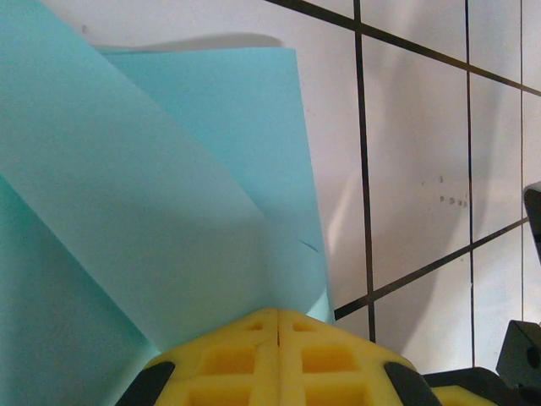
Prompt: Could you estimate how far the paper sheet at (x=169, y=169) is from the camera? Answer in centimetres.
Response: roughly 7.0 centimetres

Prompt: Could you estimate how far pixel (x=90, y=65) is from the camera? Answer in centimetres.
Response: roughly 6.0 centimetres

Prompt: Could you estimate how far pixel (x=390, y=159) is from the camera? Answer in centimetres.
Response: roughly 13.4 centimetres

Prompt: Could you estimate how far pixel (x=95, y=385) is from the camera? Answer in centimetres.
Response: roughly 6.7 centimetres

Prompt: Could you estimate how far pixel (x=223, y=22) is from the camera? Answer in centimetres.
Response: roughly 8.4 centimetres

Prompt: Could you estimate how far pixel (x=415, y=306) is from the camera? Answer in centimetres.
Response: roughly 15.1 centimetres

